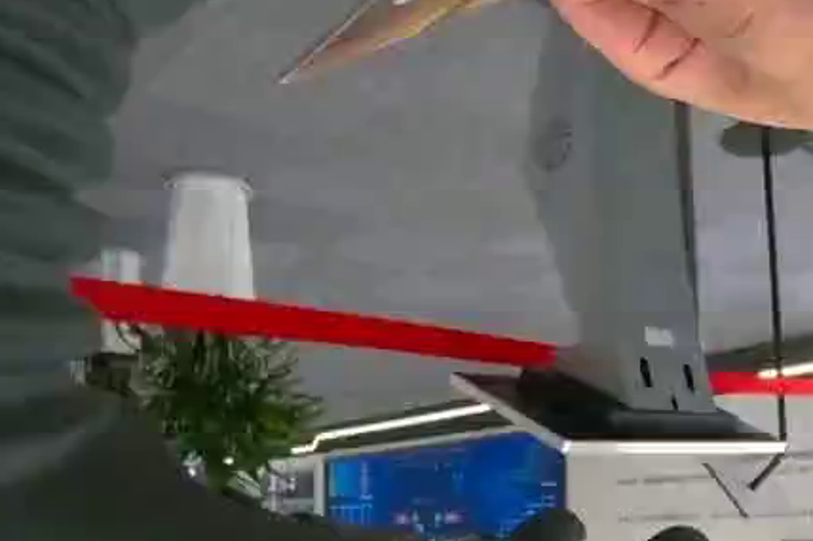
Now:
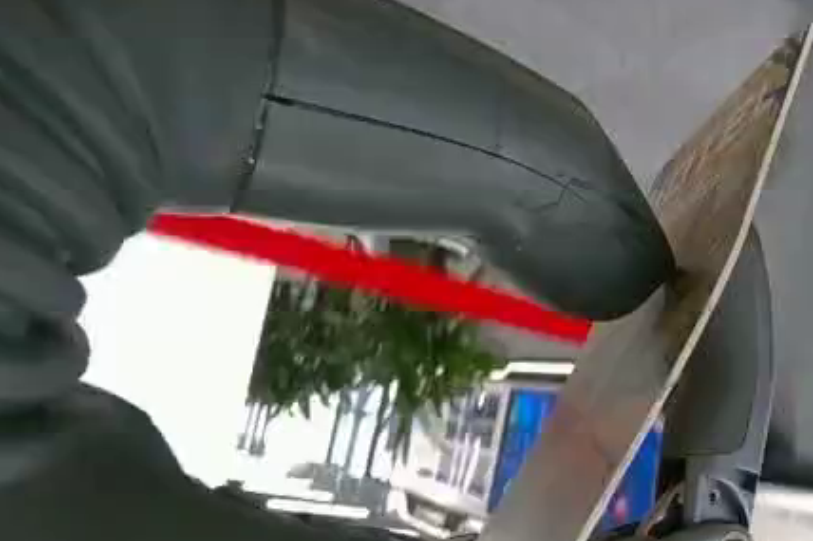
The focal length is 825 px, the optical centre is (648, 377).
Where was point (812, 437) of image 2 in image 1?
[642, 393]
